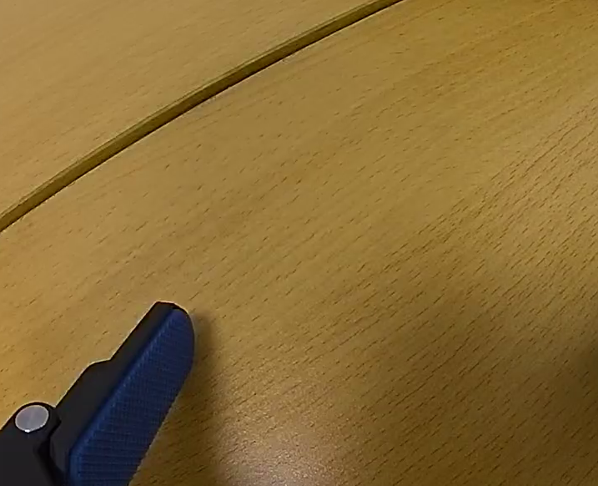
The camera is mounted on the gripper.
* **yellow wooden table (x, y):** x=417, y=127
* **pixel x=114, y=449 observed depth (cm):** 8.6
